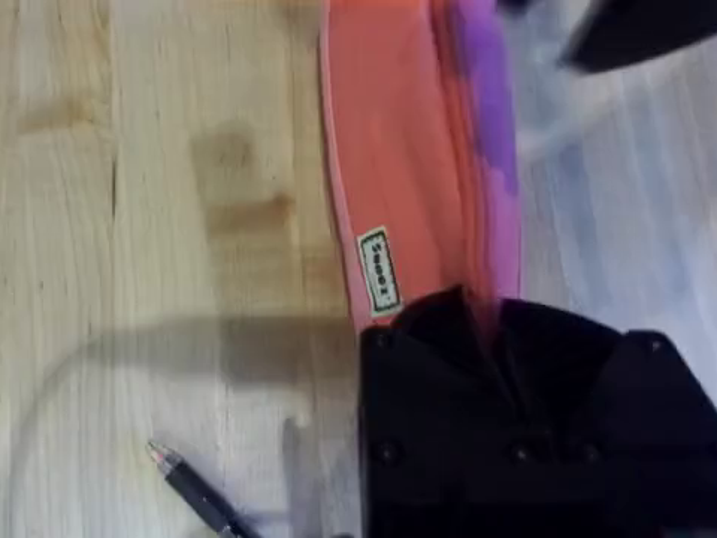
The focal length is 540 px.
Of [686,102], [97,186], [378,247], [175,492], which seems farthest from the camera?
[686,102]

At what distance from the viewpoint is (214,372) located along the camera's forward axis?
25.9 centimetres

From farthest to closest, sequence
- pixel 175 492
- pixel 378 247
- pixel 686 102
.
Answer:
pixel 686 102 → pixel 175 492 → pixel 378 247

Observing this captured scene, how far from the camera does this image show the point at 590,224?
0.297m

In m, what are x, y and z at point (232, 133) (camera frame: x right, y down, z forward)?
(-0.066, -0.071, 0.285)

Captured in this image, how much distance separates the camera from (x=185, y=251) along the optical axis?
10.61 inches

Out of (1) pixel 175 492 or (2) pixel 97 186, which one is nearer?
(1) pixel 175 492

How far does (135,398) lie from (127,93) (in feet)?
0.512

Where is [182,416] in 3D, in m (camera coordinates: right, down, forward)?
(-0.082, 0.069, 0.253)

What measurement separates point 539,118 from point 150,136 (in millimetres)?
212

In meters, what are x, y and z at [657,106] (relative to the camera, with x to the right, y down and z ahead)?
(0.172, -0.093, 0.317)

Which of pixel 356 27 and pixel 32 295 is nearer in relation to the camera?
pixel 356 27

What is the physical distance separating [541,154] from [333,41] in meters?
0.131

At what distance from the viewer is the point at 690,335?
289mm

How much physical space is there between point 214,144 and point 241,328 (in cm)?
9.7

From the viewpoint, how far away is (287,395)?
0.853 feet

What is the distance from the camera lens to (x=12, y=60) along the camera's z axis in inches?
11.05

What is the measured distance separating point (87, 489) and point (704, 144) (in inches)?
14.55

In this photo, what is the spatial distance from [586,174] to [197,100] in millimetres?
214

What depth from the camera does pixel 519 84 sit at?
311 mm

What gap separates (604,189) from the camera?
30.2cm

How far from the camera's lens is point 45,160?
0.272 meters

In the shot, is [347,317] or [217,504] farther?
[347,317]
